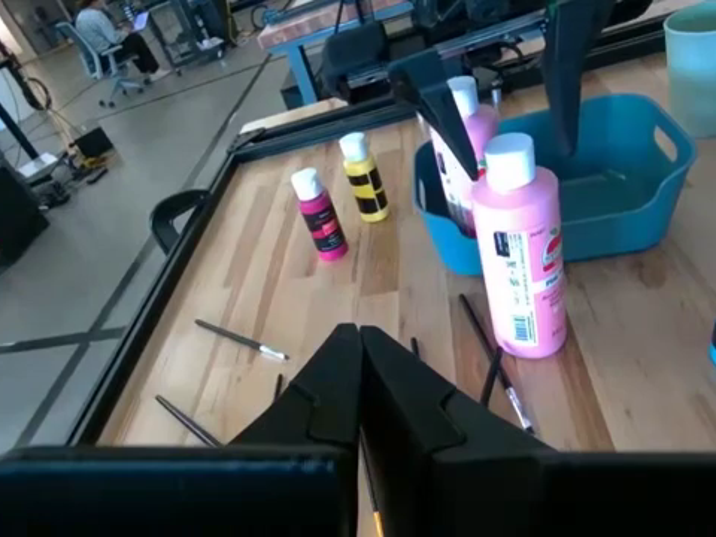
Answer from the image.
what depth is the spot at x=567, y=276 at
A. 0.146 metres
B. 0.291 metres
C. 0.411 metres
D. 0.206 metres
C.
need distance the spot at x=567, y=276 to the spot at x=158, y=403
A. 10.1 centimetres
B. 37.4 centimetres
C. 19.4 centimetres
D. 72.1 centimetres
B.
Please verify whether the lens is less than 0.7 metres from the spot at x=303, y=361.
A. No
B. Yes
B.
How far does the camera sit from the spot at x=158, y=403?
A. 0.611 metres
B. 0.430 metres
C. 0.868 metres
B.
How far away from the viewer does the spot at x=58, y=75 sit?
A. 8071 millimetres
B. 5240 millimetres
B.
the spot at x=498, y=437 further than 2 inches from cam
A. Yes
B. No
A.
